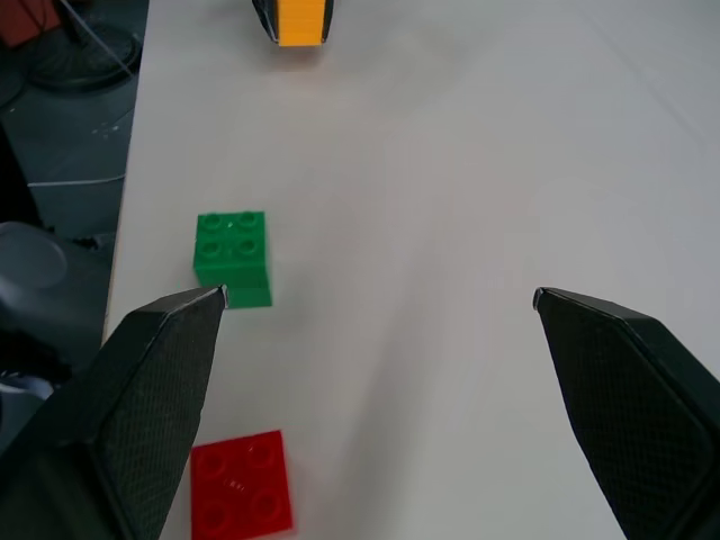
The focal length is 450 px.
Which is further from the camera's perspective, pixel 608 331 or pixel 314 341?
pixel 314 341

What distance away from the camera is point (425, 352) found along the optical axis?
203mm

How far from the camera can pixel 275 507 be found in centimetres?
13.6

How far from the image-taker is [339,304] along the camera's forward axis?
21.6 cm

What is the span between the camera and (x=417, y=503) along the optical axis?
0.552 ft

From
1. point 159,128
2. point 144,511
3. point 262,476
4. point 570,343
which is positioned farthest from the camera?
point 159,128

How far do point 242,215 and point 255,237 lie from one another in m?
0.01

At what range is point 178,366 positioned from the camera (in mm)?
74

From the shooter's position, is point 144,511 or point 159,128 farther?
point 159,128

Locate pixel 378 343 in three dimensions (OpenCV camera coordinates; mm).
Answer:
(11, 34, 205)

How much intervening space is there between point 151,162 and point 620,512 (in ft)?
0.91

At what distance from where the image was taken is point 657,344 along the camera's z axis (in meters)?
0.07

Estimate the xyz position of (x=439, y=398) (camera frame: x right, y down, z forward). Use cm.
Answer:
(3.7, 5.6, 19.1)

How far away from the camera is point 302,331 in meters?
0.21

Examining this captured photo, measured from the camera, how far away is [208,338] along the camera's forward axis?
0.296 feet

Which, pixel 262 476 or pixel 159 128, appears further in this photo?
pixel 159 128

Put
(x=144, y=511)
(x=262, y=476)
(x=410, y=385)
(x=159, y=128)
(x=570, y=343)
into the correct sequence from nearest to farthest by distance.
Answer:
(x=144, y=511) < (x=570, y=343) < (x=262, y=476) < (x=410, y=385) < (x=159, y=128)

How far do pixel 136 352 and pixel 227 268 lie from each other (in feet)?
0.41

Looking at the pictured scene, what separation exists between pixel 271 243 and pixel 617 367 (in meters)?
0.19

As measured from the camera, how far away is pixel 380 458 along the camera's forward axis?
17.7cm

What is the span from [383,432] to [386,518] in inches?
1.23

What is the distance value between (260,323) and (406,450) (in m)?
0.09

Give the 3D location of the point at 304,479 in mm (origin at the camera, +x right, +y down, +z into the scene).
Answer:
(-19, 81, 170)
